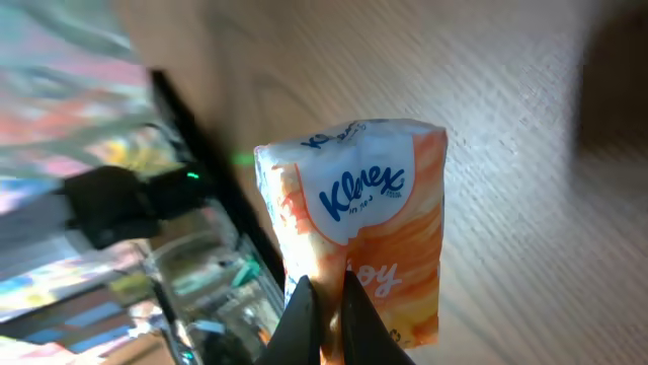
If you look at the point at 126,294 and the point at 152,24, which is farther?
the point at 126,294

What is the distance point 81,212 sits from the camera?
0.346m

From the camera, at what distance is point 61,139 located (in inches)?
36.34

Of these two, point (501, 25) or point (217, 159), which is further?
point (217, 159)

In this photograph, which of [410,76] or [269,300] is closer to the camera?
[410,76]

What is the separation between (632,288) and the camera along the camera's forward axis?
0.423 feet

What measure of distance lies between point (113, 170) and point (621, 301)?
0.443m

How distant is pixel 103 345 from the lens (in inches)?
81.66

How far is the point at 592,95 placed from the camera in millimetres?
118

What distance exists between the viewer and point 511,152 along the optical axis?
0.481ft

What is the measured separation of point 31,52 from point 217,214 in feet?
2.159

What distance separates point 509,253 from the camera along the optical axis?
164mm

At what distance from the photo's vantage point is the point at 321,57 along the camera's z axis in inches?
8.70

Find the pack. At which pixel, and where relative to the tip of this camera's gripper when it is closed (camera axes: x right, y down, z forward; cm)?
[367, 228], offset (1.3, -2.2, -0.4)

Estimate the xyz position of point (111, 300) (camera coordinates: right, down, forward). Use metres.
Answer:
(-0.927, 0.529, 1.442)

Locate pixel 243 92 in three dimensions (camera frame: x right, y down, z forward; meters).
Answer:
(-0.076, -0.087, 0.324)

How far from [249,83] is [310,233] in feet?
0.835

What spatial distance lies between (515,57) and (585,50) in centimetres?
2.3
